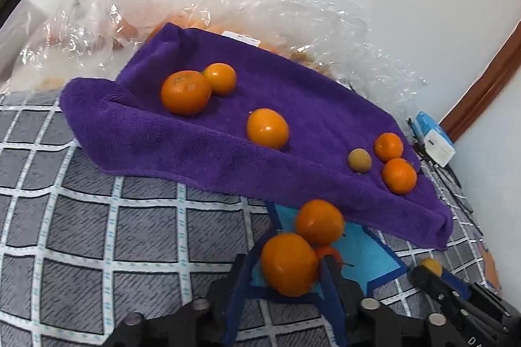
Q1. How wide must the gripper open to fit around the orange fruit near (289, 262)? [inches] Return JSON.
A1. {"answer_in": 1.3}

